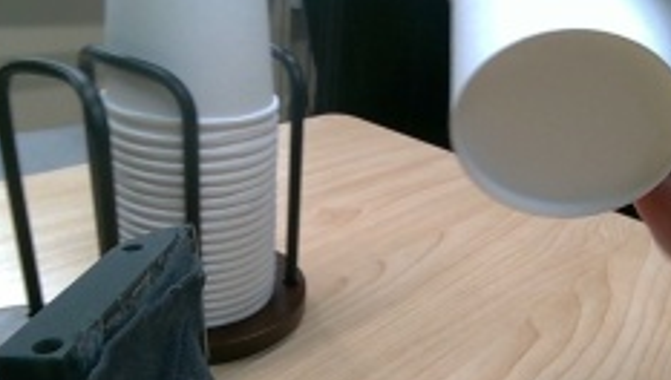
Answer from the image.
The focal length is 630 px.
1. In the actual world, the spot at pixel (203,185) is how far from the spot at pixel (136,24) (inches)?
It's about 2.6 inches.
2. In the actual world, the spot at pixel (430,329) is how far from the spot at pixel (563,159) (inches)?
It's about 7.7 inches.
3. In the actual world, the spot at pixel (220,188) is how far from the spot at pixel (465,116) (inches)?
It's about 5.7 inches.
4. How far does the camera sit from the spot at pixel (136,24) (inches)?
9.7 inches, roughly.
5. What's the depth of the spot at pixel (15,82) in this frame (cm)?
The spot at pixel (15,82) sits about 150.0 centimetres away.
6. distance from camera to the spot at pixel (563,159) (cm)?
Looks like 14.6 centimetres.
